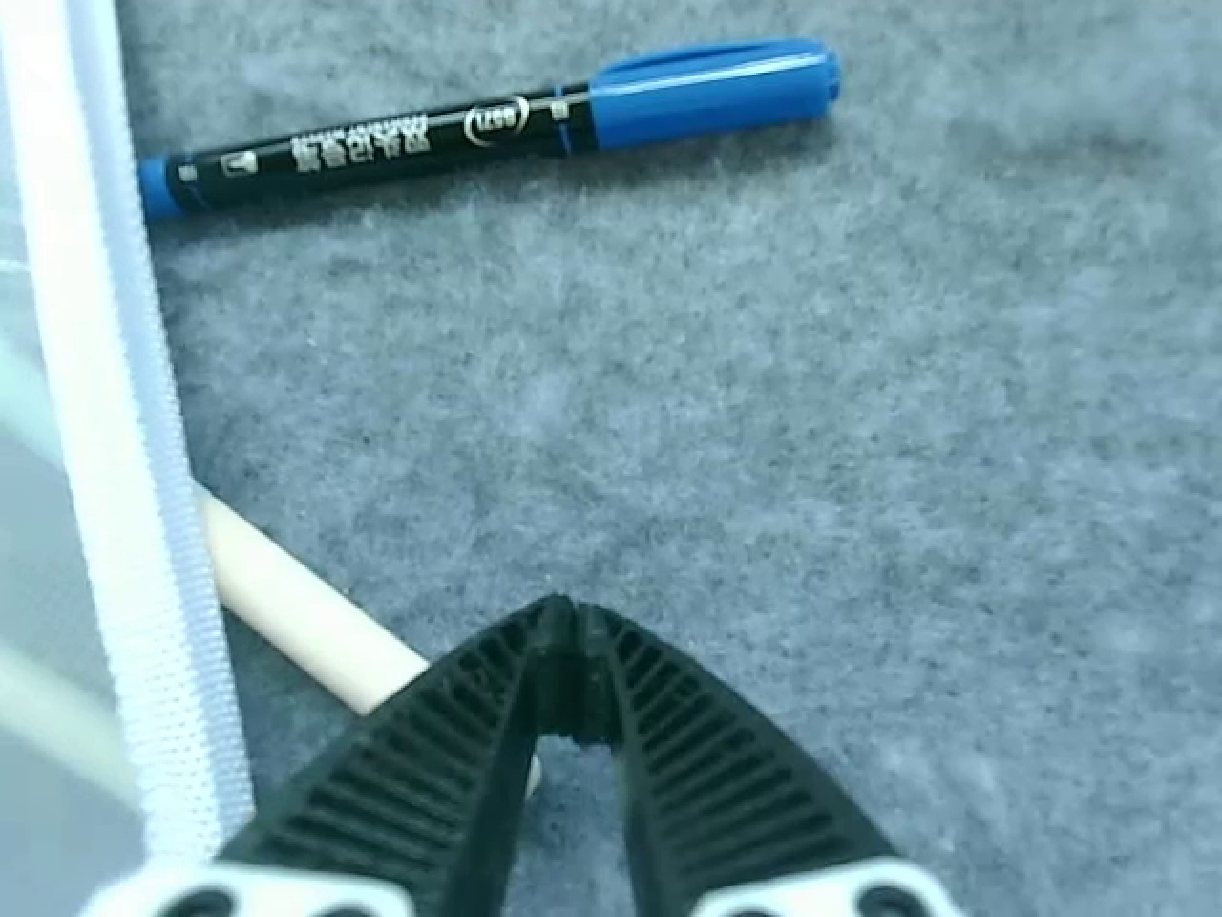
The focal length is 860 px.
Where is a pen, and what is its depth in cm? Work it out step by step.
Pixel: (487, 119)
Endpoints: (140, 177), (838, 70)
Size in pixels = √((838 - 140)² + (177 - 70)²) = 706 px
Physical size ≈ 11.9 cm
Distance from the camera = focal length × physical size / size in pixels = 860 × 11.9 / 706 = 14.5 cm
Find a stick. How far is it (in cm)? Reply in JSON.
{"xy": [308, 619], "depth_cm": 13.2}
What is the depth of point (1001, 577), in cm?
13.2
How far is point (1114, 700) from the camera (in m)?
0.127
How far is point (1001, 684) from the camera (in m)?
0.129
